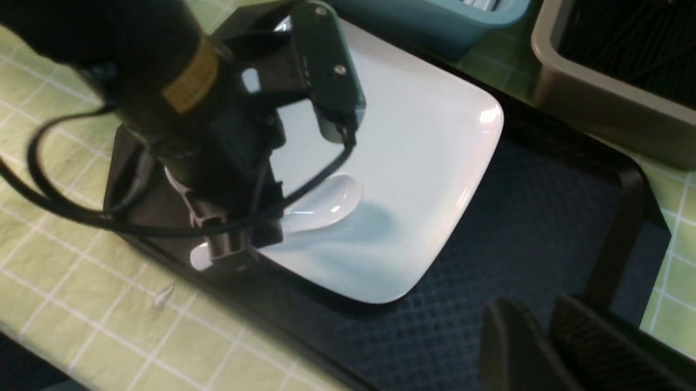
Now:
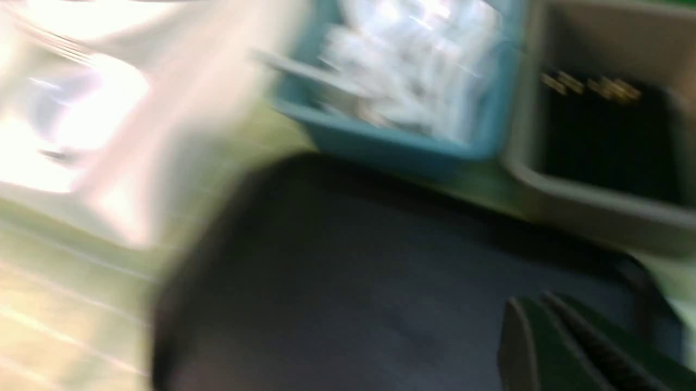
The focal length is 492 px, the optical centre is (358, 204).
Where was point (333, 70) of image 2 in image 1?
out of view
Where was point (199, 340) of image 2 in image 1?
hidden
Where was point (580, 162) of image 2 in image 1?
[604, 57]
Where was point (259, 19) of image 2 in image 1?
out of view
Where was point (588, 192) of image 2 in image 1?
[612, 82]
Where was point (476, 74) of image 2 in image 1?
out of view
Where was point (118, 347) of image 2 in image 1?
[85, 178]
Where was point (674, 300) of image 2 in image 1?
[667, 211]
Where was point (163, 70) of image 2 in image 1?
out of view
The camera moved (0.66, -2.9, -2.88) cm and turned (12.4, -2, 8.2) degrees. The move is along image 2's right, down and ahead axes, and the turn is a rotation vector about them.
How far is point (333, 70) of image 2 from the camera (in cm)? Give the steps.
In image 1: out of view, so can't triangulate
Depth by eye ~ 55.9 cm
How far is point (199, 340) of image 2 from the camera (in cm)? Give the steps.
In image 1: hidden, so can't triangulate
Depth by eye ~ 44.8 cm
